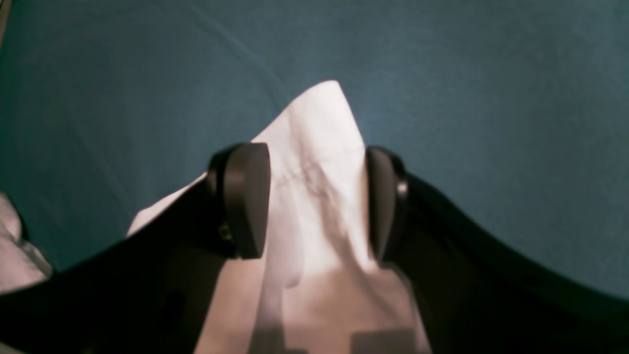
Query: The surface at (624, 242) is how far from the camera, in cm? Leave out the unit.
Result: 7.7
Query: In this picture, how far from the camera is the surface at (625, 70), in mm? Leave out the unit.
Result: 75
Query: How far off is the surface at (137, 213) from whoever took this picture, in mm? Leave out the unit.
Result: 179
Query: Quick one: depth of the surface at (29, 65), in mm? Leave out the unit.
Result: 245
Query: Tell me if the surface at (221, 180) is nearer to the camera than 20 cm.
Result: yes
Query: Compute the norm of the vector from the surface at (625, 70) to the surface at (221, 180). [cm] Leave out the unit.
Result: 12.2
